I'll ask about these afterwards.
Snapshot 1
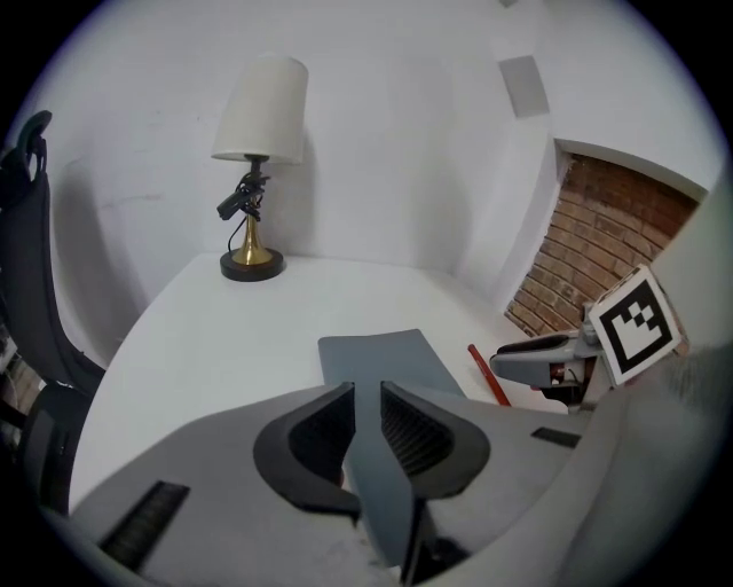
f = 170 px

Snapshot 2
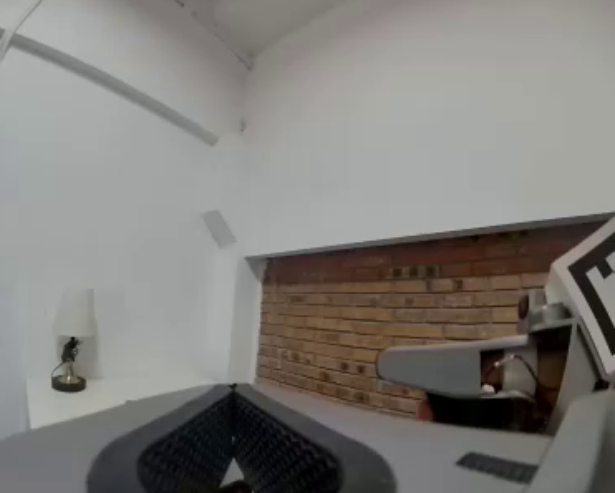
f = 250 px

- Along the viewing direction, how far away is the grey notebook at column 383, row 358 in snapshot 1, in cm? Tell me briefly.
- It's 20.2 cm away.
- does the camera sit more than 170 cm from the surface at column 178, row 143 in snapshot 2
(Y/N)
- N.
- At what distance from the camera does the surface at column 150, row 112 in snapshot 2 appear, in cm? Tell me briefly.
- Its depth is about 113.2 cm.
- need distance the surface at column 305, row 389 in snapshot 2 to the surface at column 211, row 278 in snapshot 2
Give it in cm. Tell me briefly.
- They're about 80.9 cm apart.
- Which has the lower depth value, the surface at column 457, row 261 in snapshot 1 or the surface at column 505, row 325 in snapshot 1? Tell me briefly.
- The nearer one is the surface at column 505, row 325 in snapshot 1.
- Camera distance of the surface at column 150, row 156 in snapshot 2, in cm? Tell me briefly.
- Maybe 111.1 cm.
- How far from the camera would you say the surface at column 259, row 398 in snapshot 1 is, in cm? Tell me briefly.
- It's about 13.3 cm away.
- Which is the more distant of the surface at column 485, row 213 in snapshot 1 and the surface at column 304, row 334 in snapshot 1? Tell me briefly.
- Looks like the surface at column 485, row 213 in snapshot 1.
